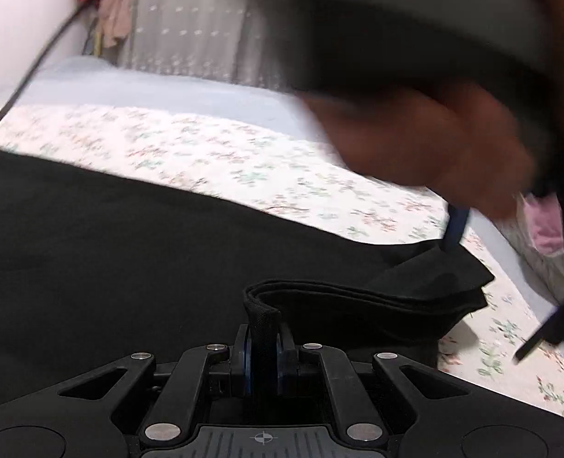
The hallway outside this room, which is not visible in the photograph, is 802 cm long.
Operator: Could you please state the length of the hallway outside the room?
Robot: 802 cm
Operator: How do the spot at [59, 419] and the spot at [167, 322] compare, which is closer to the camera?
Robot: The spot at [59, 419].
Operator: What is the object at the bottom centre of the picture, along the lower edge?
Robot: It is a black mechanical gripper.
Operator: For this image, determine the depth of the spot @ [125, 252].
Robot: 8.6 inches.
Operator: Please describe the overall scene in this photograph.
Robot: A black gripper in the foreground is holding a folded portion of dark cloth, which lies over a light surface with a floral print. A blurred hand and a dark device appear at the upper right. A patterned grey curtain hangs in the background.
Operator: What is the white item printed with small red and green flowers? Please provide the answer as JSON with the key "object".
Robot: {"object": "floral fabric sheet"}
